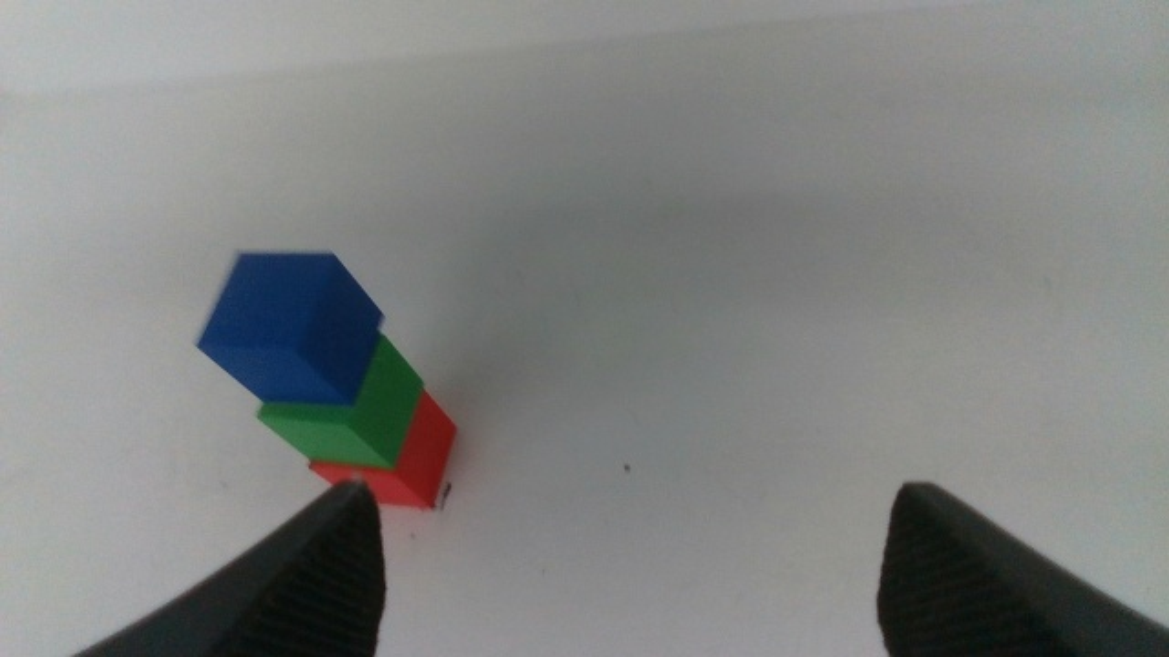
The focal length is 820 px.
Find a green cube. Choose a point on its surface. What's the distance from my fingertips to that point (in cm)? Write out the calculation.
Where the fingertips would meet: at (623, 555), depth: about 11.9 cm
Green cube: at (342, 435), depth: about 38.3 cm
Forward = object depth - fingertip depth = 38.3 - 11.9 = 26.4 cm
Right of the fingertips: about -11.4 cm
Down from the fingertips: about 1.6 cm
Straight-line distance = sqrt(forward^2 + right^2 + down^2) = sqrt(26.4^2 + (-11.4)^2 + 1.6^2) = 28.8 cm
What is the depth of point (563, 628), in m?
0.401
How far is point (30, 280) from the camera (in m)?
0.636
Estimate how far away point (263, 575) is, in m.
0.090
